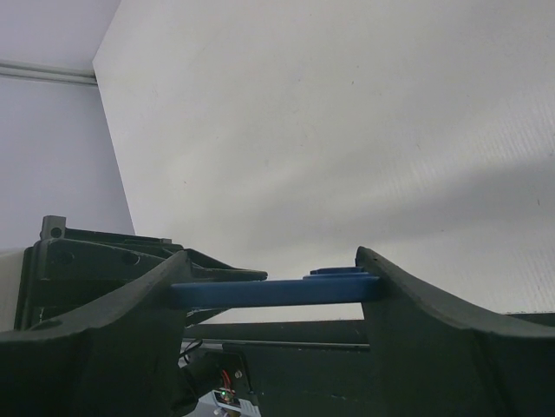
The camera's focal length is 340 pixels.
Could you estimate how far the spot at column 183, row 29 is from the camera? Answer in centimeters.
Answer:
56.6cm
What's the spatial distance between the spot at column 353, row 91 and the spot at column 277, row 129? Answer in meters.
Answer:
0.120m
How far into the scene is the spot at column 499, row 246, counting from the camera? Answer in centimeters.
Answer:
29.0cm
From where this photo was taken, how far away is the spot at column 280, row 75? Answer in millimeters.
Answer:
432mm
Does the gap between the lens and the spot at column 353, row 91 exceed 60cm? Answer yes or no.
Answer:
no
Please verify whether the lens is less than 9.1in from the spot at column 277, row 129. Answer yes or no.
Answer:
no
